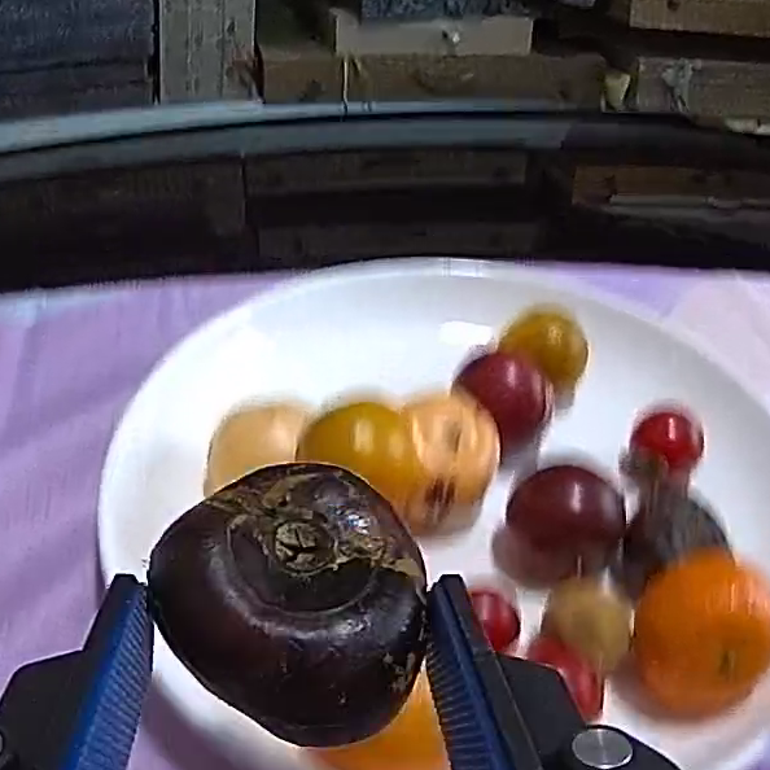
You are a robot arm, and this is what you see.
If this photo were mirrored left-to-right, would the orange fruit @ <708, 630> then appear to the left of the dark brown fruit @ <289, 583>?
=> yes
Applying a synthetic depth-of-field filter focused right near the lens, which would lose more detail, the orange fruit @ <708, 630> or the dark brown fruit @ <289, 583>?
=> the orange fruit
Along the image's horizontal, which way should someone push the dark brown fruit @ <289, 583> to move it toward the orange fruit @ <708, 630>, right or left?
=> right
